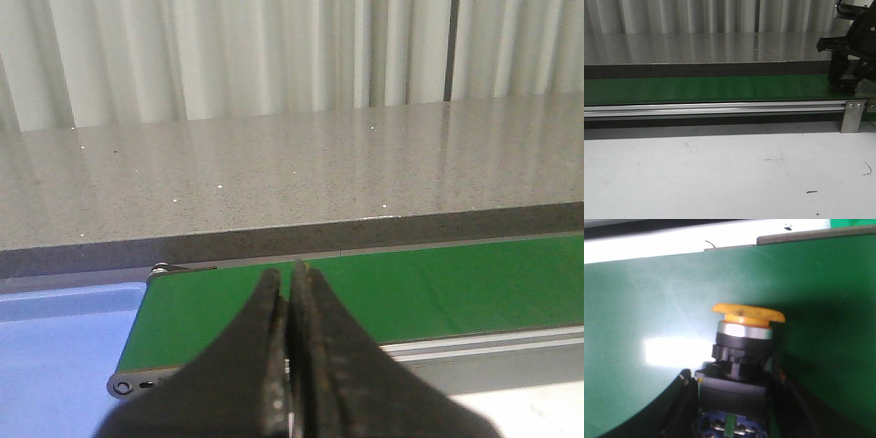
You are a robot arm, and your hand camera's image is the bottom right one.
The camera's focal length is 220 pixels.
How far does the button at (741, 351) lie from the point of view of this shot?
3.9 in

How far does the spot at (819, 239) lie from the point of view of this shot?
5.3 in

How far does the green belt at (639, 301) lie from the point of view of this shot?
5.6 in

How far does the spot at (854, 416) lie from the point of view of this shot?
4.9 in

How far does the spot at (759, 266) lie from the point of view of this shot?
5.3 in

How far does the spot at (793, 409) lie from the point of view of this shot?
3.0 in

